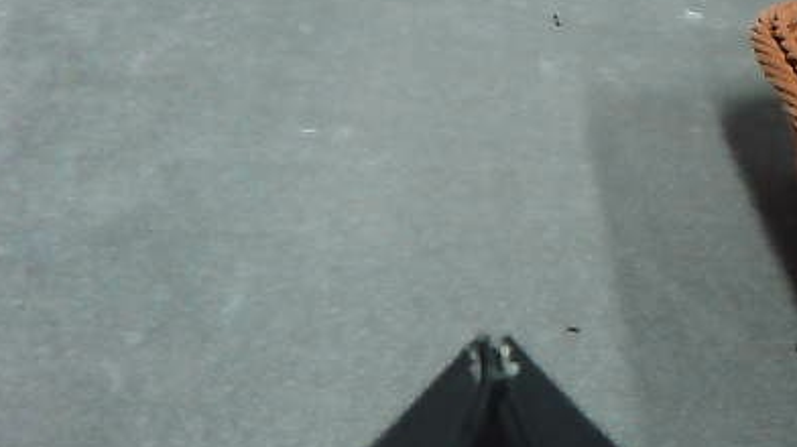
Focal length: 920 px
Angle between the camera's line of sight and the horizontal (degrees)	37
